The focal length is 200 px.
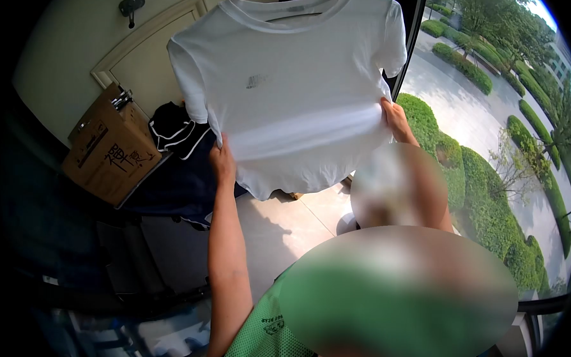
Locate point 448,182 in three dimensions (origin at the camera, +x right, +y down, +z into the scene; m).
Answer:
(3.856, 0.123, 3.506)

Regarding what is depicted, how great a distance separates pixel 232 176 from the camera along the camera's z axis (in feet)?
1.392

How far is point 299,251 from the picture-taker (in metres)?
1.264

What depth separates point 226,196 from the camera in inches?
15.50

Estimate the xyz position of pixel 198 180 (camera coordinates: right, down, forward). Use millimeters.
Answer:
(-515, 16, 1092)

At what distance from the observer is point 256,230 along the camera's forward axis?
1.300 m

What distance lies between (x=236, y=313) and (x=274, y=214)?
1.180 m

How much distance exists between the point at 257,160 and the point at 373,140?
12.63 inches

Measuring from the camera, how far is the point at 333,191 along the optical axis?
1.449 meters

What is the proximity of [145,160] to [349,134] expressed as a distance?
0.815m

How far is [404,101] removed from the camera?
356.9 cm

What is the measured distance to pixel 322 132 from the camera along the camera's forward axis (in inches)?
17.78

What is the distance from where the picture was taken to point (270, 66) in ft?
1.007

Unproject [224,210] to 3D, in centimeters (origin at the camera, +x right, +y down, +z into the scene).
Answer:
(-12.1, 6.2, 37.2)

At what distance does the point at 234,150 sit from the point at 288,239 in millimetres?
1000

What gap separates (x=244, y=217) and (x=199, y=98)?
3.676 feet

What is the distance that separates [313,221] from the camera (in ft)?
4.478
